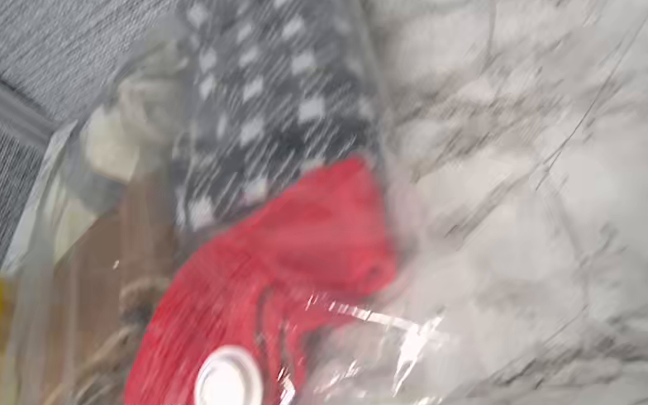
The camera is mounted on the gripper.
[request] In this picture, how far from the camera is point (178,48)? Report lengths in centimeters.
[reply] ~54.2 cm.
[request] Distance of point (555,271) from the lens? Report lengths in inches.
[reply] ~11.2 in.
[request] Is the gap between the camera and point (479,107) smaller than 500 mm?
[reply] Yes.
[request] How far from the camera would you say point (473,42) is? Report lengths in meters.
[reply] ~0.408 m.
